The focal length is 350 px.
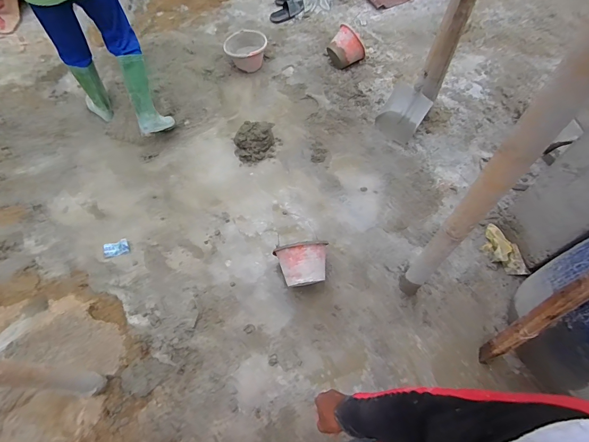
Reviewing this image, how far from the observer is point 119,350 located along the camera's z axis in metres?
1.312

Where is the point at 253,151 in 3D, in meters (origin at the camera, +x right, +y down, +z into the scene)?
(-0.206, -0.350, 1.758)

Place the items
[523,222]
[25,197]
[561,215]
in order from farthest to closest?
[25,197], [523,222], [561,215]

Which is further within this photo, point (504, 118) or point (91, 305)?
point (504, 118)

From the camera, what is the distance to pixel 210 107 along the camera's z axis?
75.07 inches

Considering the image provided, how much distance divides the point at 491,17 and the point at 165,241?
91.93 inches

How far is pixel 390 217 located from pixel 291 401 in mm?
882

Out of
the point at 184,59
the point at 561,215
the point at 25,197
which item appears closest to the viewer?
the point at 561,215

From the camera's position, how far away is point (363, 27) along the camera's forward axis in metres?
2.196

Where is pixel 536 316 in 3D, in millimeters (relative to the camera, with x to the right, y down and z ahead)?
(750, 297, 1089)

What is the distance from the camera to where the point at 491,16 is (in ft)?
7.161

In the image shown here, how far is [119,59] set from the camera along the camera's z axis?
4.970ft

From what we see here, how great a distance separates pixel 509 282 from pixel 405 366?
1.917 feet

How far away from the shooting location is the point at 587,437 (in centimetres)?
19.8

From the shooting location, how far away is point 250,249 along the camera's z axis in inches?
60.98

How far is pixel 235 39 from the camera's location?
6.351ft

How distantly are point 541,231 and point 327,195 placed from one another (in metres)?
0.879

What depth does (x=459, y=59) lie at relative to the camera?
2.030 metres

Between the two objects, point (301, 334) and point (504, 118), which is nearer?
point (301, 334)

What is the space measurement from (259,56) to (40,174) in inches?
50.96

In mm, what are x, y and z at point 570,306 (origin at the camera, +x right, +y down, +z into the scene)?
(771, 238, 982)

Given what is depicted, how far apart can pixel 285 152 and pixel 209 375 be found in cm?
108.1

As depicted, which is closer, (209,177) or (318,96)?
(209,177)
